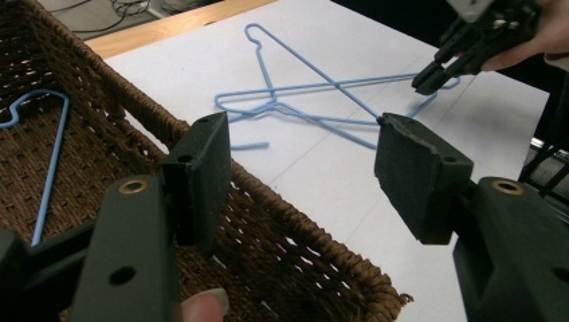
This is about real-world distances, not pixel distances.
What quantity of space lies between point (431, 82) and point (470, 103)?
0.098 metres

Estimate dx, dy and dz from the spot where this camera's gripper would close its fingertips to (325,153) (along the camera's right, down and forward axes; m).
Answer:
(0.041, -0.004, 0.222)

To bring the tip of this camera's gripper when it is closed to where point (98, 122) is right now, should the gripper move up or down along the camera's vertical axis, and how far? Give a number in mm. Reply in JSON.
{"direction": "up", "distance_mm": 32}

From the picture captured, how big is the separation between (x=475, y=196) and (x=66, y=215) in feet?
0.939

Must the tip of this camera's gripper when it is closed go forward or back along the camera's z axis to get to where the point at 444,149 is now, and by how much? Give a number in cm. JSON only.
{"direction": "back", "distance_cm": 2.7}

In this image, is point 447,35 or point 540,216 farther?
point 447,35

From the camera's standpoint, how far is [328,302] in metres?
0.151

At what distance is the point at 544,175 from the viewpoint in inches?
46.71

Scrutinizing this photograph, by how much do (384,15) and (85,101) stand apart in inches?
28.53

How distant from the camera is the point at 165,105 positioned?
1.143 feet

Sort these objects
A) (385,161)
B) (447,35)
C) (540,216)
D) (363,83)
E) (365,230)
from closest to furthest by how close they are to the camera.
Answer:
(540,216) < (385,161) < (365,230) < (447,35) < (363,83)

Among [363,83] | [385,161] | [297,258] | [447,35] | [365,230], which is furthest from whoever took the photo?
[363,83]

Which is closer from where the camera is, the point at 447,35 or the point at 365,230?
the point at 365,230

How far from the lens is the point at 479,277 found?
2.65 inches

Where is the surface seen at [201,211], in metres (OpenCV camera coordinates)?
(-0.023, 0.014, 0.082)

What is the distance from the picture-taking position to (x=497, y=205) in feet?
0.215

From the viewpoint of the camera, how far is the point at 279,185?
0.292 metres

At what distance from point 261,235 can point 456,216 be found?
4.31 inches

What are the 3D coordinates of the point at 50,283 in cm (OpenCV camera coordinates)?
(-5.0, 2.6, 6.1)

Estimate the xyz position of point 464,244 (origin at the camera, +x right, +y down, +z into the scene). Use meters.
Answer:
(0.046, 0.022, 0.074)

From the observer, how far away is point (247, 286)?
222 mm

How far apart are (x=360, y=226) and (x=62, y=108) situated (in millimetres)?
338

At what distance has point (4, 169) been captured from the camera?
259mm

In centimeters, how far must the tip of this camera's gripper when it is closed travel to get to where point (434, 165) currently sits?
4.7

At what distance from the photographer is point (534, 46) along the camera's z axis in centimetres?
30.6

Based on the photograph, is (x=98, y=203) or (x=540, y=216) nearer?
(x=540, y=216)

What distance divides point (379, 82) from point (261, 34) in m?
0.213
